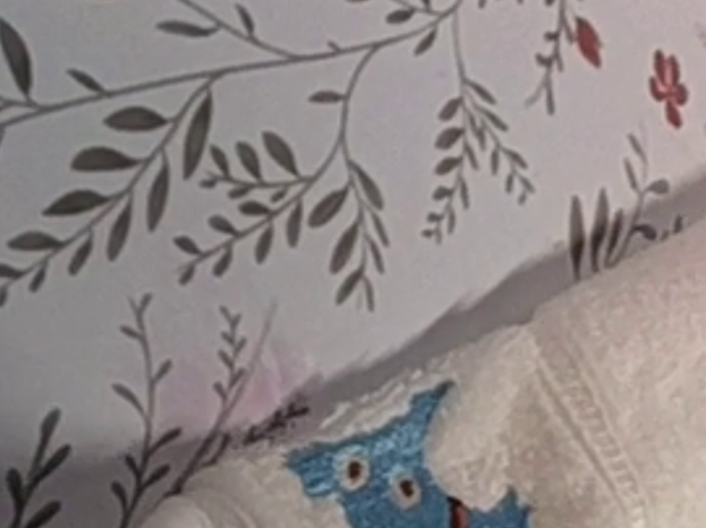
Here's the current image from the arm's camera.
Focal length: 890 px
1. How far does the surface at (x=163, y=139) lie from the point of view of this shot?
The surface at (x=163, y=139) has a depth from the camera of 116 millimetres.
2. Check which of the surface at (x=56, y=16) and the surface at (x=686, y=1) is farther from the camera.
Of the two, the surface at (x=56, y=16) and the surface at (x=686, y=1), the farther is the surface at (x=686, y=1).
3. Please report the distance between the lens and the surface at (x=377, y=121).
The estimated depth of the surface at (x=377, y=121) from the camera is 139 millimetres.
4. Could you estimate how far the surface at (x=171, y=516) is from the camera?
The surface at (x=171, y=516) is at a depth of 108 millimetres.
